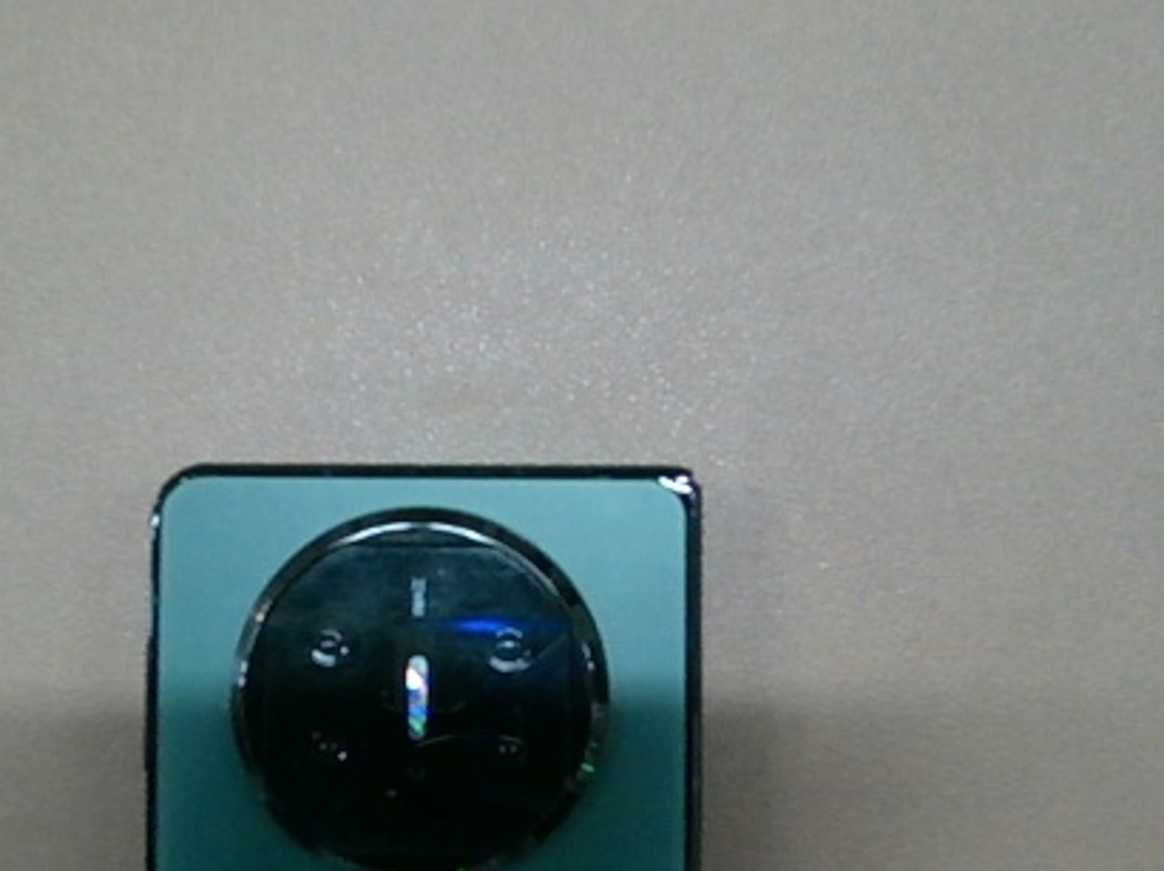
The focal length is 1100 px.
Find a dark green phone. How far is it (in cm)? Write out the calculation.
Location: (421, 673)
Endpoints: (151, 831), (694, 831)
Span in the image = 694 − 151 = 543 px
Real span ≈ 6.6 cm
Depth = focal length × real span ÷ span in the image = 1100 × 6.6 ÷ 543 = 13.4 cm
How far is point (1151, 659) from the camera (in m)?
0.15
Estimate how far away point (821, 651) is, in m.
0.15
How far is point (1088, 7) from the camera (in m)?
0.15
